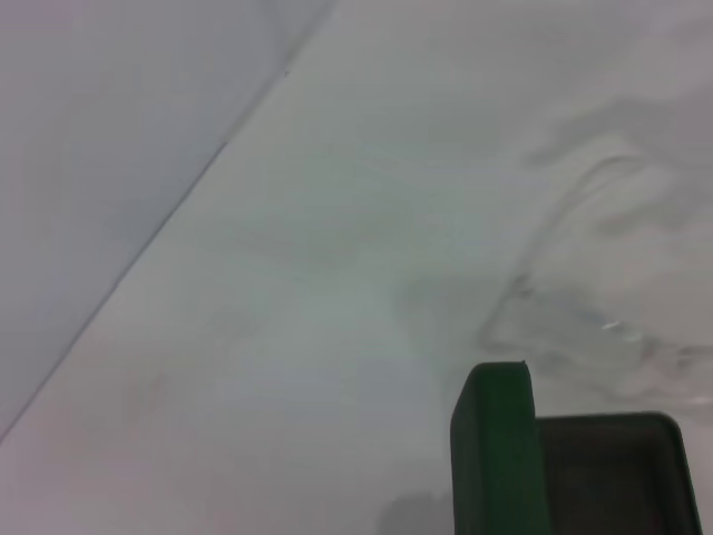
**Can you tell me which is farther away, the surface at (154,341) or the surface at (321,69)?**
surface at (321,69)

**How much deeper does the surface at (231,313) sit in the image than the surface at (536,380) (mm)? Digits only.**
69

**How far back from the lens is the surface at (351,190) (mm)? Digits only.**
455

